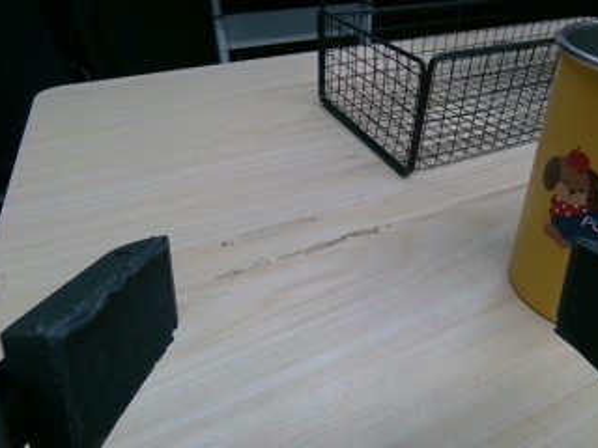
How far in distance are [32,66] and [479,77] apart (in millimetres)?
1334

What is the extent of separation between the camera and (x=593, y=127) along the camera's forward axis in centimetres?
12.3

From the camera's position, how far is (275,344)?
0.179 metres

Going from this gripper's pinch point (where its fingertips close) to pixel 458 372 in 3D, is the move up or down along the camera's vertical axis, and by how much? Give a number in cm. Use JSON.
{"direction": "down", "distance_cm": 5.4}

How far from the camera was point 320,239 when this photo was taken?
231 mm

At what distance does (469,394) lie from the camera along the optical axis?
0.154m

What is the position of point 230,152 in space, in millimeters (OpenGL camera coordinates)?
(-51, 55, -314)

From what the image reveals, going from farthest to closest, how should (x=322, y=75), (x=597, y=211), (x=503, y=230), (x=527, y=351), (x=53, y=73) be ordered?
(x=53, y=73) > (x=322, y=75) > (x=503, y=230) > (x=527, y=351) > (x=597, y=211)

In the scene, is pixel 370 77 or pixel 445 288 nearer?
pixel 445 288

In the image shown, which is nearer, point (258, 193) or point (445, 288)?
point (445, 288)

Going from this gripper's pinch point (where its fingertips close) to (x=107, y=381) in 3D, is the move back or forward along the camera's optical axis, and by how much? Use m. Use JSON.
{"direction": "back", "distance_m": 0.044}

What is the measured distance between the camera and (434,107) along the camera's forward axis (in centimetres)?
36.6

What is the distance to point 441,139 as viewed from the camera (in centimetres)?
31.7

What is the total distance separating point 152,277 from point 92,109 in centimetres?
36.6

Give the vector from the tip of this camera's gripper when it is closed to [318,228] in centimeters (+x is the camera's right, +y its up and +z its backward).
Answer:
(-0.7, 0.5, -12.6)

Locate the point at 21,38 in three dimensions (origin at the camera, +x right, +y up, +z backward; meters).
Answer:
(-0.791, 0.533, -1.222)

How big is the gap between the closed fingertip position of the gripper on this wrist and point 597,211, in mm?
89

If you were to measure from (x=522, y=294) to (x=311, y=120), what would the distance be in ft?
0.751

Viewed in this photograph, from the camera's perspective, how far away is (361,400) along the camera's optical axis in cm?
15.6

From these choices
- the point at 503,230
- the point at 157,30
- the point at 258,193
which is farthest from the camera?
the point at 157,30

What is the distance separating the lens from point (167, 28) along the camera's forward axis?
1.905 m

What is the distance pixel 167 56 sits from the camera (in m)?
1.971

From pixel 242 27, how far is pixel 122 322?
84.52 inches

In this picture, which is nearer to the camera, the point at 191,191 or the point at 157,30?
the point at 191,191

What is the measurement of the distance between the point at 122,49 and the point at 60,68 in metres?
0.687

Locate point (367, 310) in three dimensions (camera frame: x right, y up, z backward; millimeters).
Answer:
(32, -41, -190)

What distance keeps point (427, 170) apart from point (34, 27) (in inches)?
53.67
